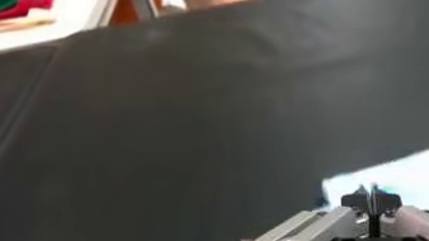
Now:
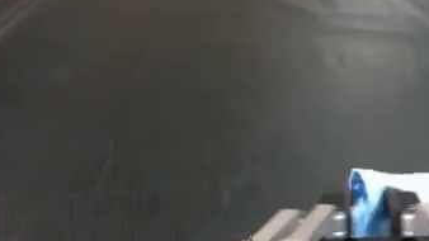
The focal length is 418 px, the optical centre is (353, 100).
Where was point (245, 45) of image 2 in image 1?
[207, 114]
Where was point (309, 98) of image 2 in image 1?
[271, 147]
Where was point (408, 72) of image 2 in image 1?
[353, 96]
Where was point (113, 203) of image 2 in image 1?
out of view
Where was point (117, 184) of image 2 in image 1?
out of view
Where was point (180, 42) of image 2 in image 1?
[150, 129]
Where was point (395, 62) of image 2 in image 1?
[340, 90]
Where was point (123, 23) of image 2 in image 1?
[96, 126]
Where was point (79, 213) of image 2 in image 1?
out of view
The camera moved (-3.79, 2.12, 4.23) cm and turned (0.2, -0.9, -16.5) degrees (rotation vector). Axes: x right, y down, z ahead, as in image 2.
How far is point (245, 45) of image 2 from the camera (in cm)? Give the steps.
Same point in image 1: (207, 114)
Lens distortion: small
Corrected for the turn = (207, 114) rotated by (-0.2, 0.9, 16.5) degrees = (216, 74)
Disparity in x = 216 − 245 = -29 px
Pixels from centre = 216 − 353 = -137 px
Depth = (focal length × move right − pixels from centre × move ahead) / disparity = (418 × (-3.79) − (-137) × 4.23) / (-29) = (-1584.22 − (-579.51)) / (-29) = -1004.71 / (-29) = 34.6 cm
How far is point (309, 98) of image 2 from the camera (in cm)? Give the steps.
Same point in image 1: (271, 147)
Lens distortion: small
Corrected for the turn = (271, 147) rotated by (-0.2, 0.9, 16.5) degrees = (268, 124)
Disparity in x = 268 − 309 = -41 px
Pixels from centre = 268 − 353 = -85 px
Depth = (focal length × move right − pixels from centre × move ahead) / disparity = (418 × (-3.79) − (-85) × 4.23) / (-41) = (-1584.22 − (-359.55)) / (-41) = -1224.67 / (-41) = 29.9 cm
